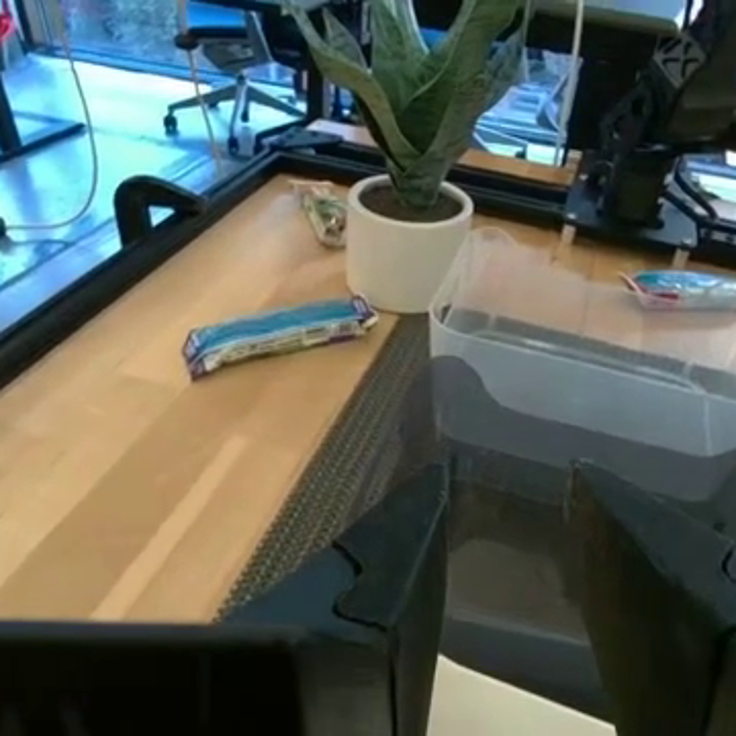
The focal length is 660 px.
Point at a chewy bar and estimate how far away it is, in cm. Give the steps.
Location: (285, 330)
Edge pixels: (184, 357), (372, 309)
Size in pixels = √((372 - 184)² + (357 - 309)²) = 194 px
True size ≈ 13.6 cm
Depth = focal length × true size / size in pixels = 660 × 13.6 / 194 = 46.3 cm
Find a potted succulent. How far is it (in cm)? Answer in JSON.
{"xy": [426, 88], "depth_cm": 41.5}
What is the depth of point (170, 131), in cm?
302.6
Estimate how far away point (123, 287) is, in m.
0.499
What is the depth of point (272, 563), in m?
0.328
